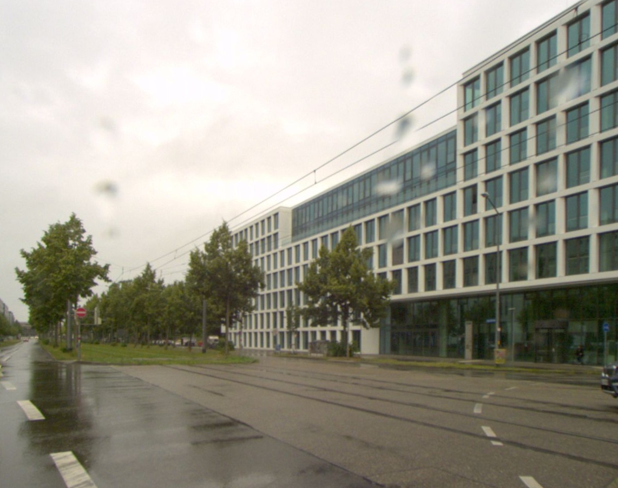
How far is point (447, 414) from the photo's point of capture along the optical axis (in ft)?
32.2

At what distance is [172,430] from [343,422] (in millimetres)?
3072

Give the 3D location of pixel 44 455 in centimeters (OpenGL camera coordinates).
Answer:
(-361, -284, -615)

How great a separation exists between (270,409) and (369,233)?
55186 mm

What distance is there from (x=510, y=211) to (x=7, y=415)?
43.7 meters

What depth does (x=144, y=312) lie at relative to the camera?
6606cm

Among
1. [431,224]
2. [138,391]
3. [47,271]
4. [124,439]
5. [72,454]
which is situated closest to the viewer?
[72,454]

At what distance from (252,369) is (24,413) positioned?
13727mm

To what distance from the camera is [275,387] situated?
1441cm

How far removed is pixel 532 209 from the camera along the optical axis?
43.2 meters

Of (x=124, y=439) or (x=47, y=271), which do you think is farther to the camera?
(x=47, y=271)

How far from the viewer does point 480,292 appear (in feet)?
154

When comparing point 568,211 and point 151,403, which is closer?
point 151,403

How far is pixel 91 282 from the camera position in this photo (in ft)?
108

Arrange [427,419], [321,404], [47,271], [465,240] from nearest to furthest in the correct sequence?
[427,419], [321,404], [47,271], [465,240]

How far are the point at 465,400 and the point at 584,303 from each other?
2062 inches

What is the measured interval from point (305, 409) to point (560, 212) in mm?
37155

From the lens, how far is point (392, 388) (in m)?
14.8

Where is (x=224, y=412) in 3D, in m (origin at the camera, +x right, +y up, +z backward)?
(-1.74, -3.41, -9.53)

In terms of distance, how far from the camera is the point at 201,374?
19122 millimetres

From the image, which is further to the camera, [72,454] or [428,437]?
[428,437]

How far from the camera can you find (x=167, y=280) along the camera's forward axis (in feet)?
214

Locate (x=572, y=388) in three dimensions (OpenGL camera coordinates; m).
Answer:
(9.14, -5.05, -16.84)
